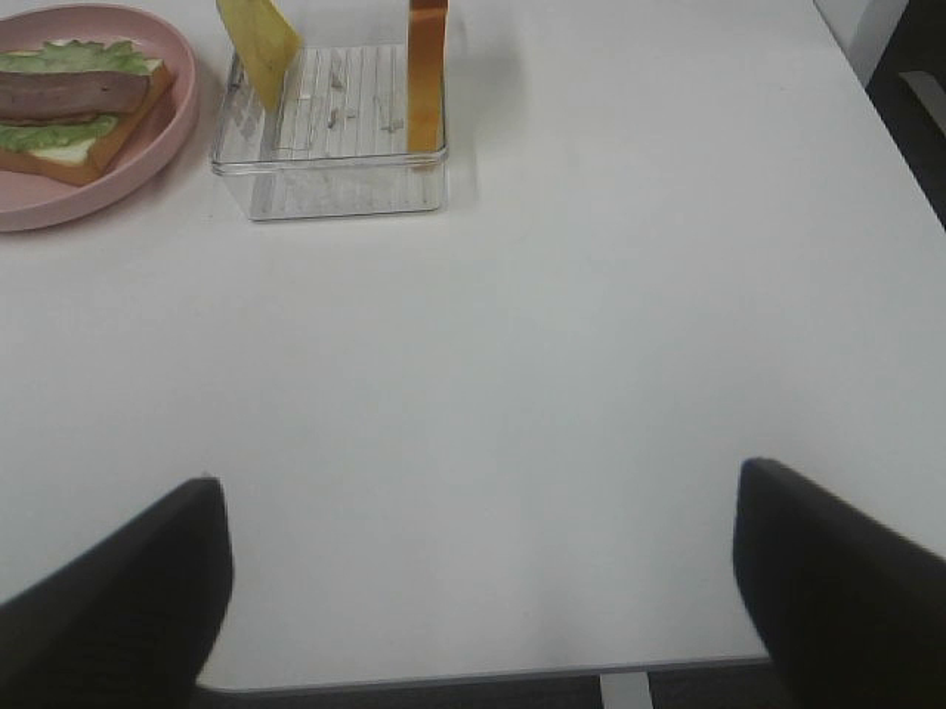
I need to know whether the plate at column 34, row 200 is less than 10 inches from the hand's fingertips. -> no
